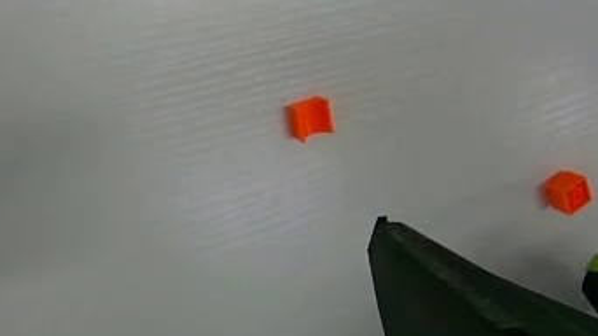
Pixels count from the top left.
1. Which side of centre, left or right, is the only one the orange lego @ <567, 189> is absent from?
left
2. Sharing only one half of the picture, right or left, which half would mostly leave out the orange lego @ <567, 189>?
left
